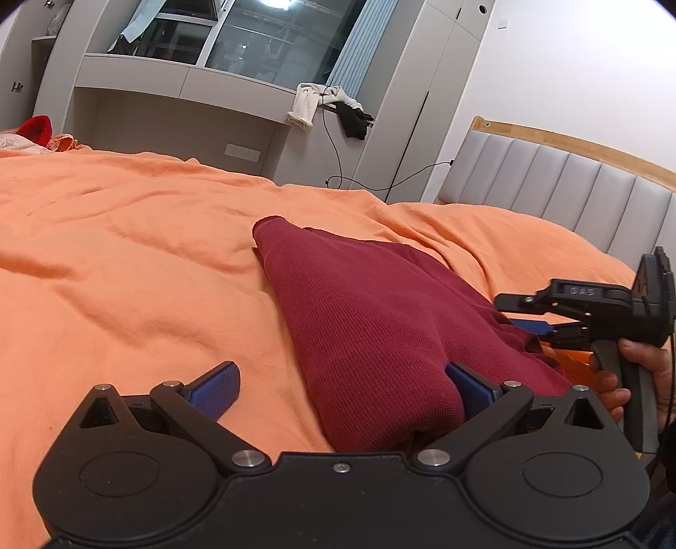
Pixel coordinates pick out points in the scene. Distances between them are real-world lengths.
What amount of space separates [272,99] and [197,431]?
5.976 feet

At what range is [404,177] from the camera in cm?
199.3

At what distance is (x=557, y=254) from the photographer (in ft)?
1.782

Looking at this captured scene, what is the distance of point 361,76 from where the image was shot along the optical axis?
6.354 ft

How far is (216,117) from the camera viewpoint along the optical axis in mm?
1808

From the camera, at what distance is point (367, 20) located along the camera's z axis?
1720 mm

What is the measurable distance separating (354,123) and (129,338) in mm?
1847

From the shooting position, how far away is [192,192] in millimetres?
392

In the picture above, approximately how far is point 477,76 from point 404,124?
692 millimetres

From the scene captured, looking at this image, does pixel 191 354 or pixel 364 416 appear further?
pixel 191 354

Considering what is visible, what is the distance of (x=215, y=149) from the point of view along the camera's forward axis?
192.5 cm

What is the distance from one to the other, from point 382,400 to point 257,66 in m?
2.676

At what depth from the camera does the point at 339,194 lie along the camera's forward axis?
67.8cm

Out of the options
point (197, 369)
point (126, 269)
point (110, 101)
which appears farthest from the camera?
point (110, 101)

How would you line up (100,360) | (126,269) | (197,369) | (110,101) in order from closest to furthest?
1. (100,360)
2. (197,369)
3. (126,269)
4. (110,101)

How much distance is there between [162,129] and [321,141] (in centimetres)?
112.5

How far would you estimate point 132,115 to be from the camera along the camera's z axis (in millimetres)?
1537

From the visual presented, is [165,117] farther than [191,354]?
Yes

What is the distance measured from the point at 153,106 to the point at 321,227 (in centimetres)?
203.2

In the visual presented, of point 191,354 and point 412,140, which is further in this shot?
point 412,140

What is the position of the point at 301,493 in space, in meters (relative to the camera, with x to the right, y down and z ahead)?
(-0.008, 0.039, 0.053)

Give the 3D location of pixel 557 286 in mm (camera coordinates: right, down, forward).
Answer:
(185, -5, 231)

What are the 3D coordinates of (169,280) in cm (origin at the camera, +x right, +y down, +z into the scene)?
(-12.1, -0.8, 19.7)
